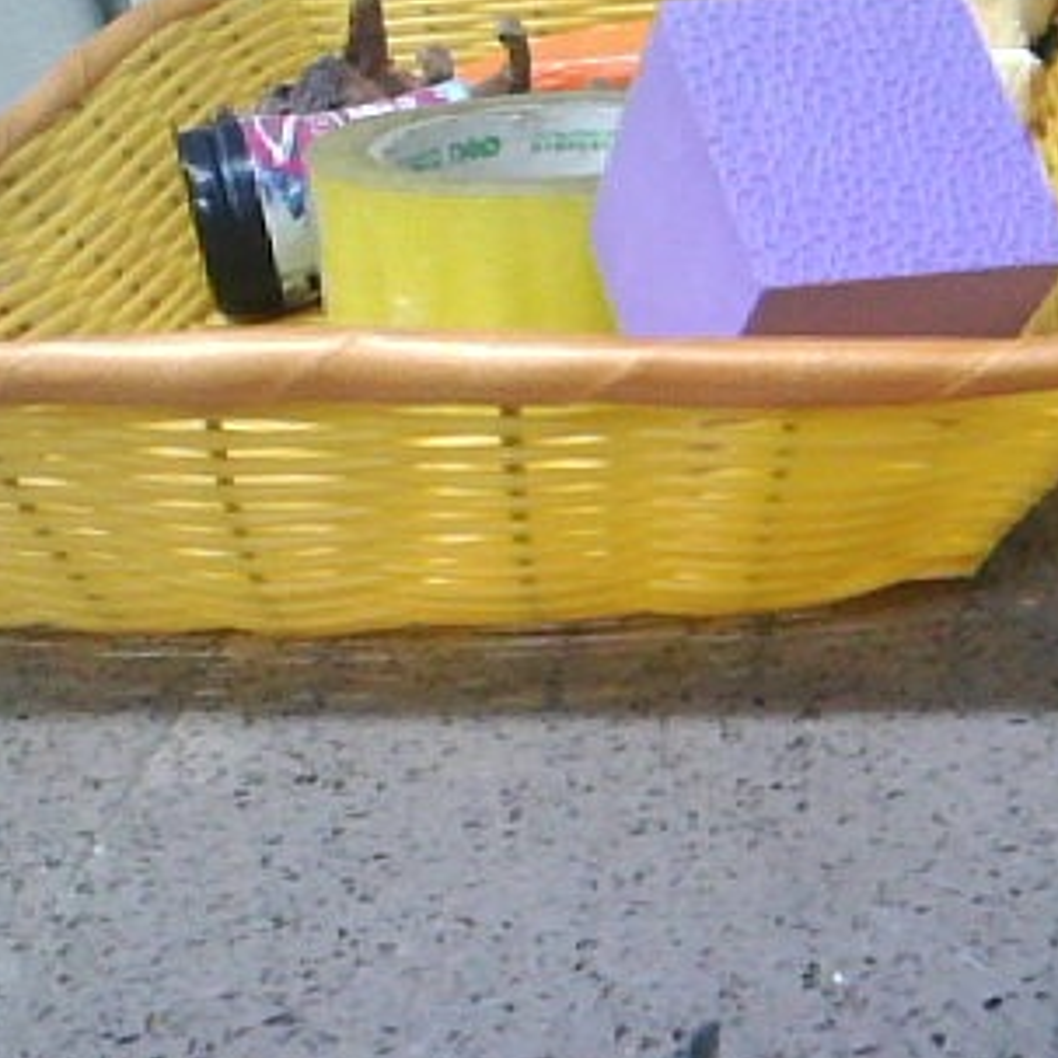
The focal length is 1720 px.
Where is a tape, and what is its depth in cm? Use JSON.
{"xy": [455, 211], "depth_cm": 35.1}
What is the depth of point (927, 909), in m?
0.24
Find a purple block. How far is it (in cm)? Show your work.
Location: (829, 172)
Endpoints: (609, 162), (1038, 162)
Apparent size = 1038 − 609 = 429 px
Actual size ≈ 7.9 cm
Depth = focal length × actual size / apparent size = 1720 × 7.9 / 429 = 31.7 cm
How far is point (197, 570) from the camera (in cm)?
30.3
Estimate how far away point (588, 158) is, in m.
0.43
